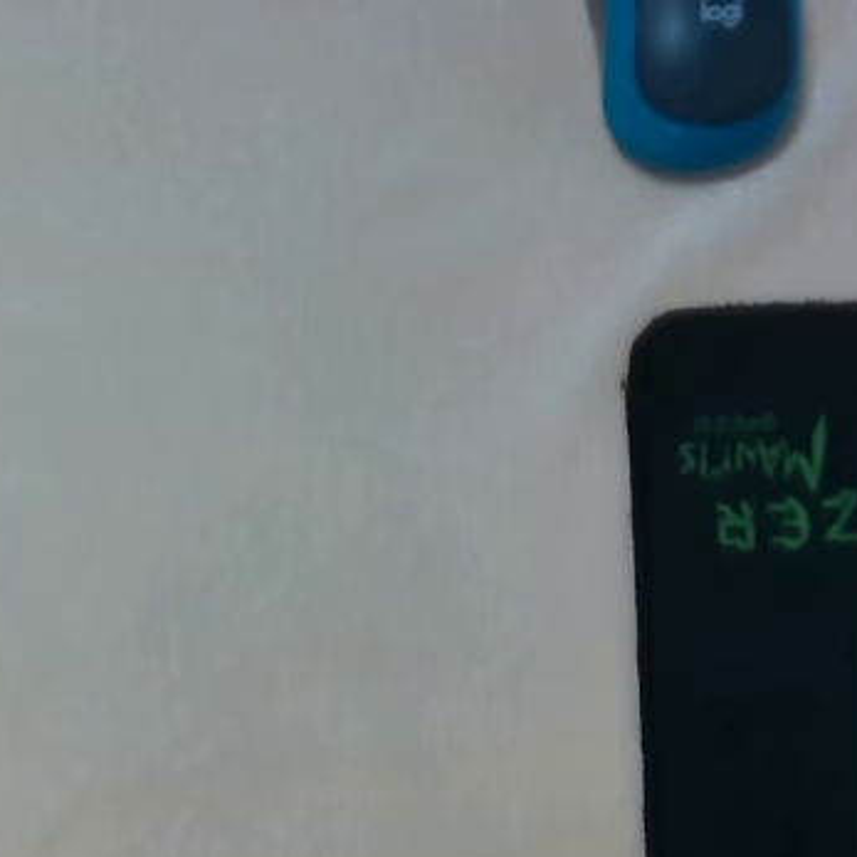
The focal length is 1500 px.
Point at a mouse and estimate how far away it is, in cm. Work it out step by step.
Location: (700, 72)
Endpoints: (603, 87), (801, 87)
Size in the image = 801 − 603 = 198 px
Real size ≈ 5.3 cm
Depth = focal length × real size ÷ size in the image = 1500 × 5.3 ÷ 198 = 40.2 cm
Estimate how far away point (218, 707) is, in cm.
42.4
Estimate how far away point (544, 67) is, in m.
0.44
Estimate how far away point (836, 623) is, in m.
0.43
